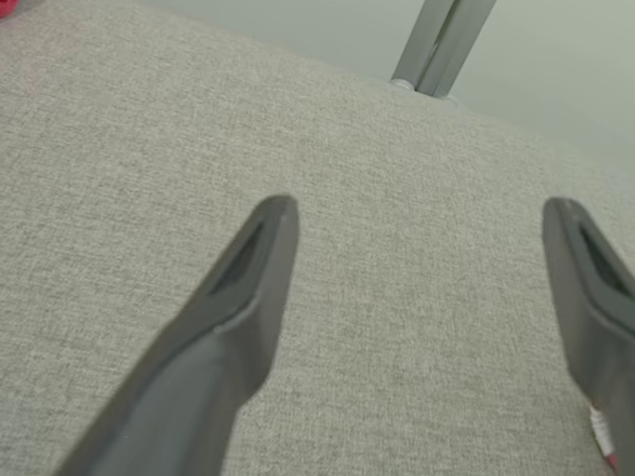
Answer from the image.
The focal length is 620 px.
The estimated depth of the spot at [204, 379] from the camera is 7.5cm.
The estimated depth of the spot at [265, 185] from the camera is 27.7cm.
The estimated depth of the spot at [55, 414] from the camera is 18.3cm.
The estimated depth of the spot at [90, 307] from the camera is 20.9cm.
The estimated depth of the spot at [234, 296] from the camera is 8.4cm.
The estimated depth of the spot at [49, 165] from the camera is 24.8cm.
